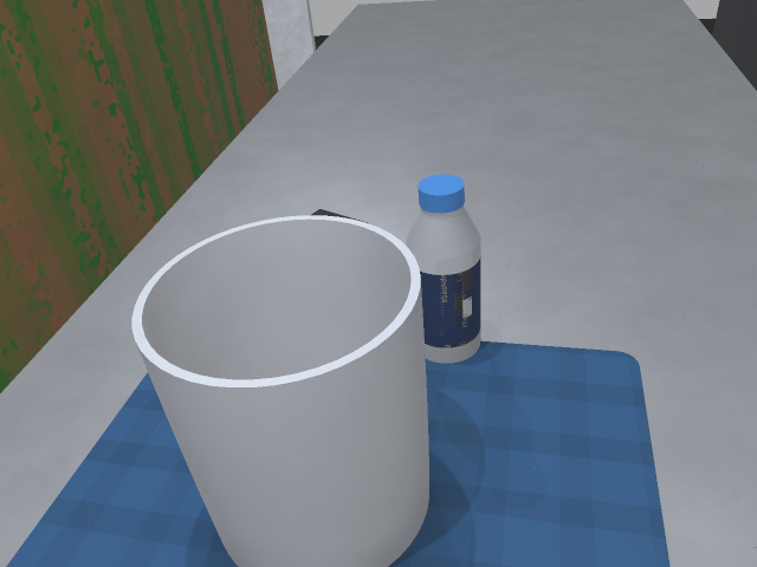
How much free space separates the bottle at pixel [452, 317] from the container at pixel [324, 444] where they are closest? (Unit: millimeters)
65 millimeters
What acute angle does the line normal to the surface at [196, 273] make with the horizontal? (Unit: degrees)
0°
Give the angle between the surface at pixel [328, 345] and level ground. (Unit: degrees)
89°
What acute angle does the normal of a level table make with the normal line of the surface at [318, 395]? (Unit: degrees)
90°
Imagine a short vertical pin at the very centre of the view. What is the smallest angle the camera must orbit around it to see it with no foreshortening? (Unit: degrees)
35°
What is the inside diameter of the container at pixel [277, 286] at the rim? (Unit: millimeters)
125 millimeters
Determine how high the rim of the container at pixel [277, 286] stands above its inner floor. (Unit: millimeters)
150 millimeters
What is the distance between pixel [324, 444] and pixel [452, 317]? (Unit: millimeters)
195 millimeters
